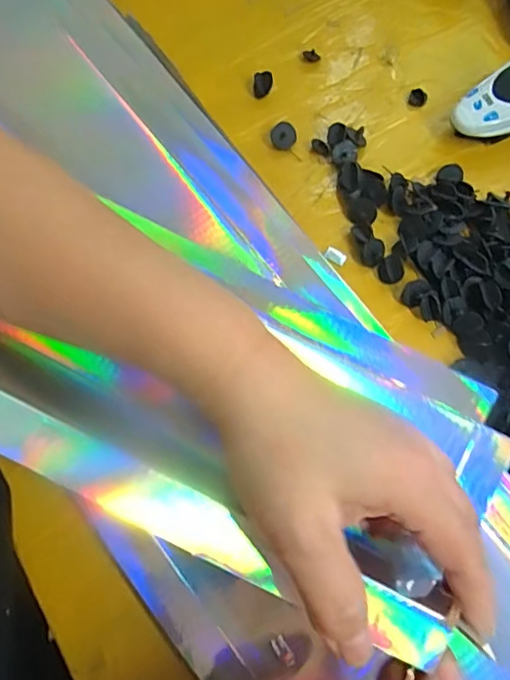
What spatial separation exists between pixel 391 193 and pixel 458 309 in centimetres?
8.5

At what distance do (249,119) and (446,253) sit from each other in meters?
0.162

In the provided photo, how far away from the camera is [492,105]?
303 millimetres

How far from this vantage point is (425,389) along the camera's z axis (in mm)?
260

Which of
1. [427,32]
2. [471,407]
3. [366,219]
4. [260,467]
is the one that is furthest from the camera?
[427,32]

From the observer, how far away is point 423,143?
0.331 m

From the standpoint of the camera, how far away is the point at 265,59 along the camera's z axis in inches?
13.59

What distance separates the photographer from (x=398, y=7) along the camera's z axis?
0.360 meters

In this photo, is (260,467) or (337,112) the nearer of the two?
(260,467)

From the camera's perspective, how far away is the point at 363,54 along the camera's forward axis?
348 millimetres

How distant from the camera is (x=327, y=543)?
0.173 metres

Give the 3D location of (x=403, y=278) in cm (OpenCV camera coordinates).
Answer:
(9.2, -3.8, 30.1)

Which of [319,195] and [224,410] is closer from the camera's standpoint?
[224,410]

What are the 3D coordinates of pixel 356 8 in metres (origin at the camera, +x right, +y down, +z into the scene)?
(0.077, -0.251, 0.362)

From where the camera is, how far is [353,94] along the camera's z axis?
33.9cm

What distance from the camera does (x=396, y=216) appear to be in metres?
0.319

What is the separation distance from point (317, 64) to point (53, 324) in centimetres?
26.6

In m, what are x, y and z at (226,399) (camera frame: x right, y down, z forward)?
(-0.010, 0.022, 0.190)

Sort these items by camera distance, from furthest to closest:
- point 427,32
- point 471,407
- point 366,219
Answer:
1. point 427,32
2. point 366,219
3. point 471,407

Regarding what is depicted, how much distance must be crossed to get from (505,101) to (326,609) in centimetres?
30.6

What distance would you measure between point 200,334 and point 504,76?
10.62 inches

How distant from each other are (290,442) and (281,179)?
7.99 inches

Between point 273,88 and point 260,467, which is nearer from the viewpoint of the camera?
point 260,467
